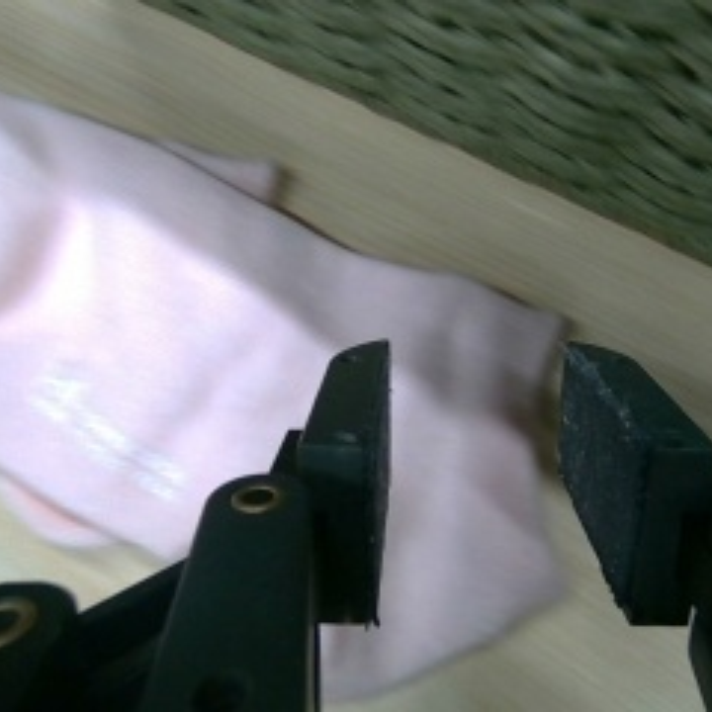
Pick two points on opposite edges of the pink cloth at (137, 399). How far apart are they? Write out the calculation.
True span ≈ 9.9 cm
Edge pixels: (65, 540), (257, 168)
Apparent span = √((257 − 65)² + (540 − 168)²) = 419 px
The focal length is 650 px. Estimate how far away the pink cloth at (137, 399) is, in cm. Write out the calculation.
Distance from the camera = focal length × true span / apparent span = 650 × 9.9 / 419 = 15.4 cm
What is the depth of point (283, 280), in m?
0.148
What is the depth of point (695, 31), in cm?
8.7
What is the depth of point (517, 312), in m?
0.149
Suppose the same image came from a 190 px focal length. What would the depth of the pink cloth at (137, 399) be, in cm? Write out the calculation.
Distance from the camera = focal length × true span / apparent span = 190 × 9.9 / 419 = 4.5 cm
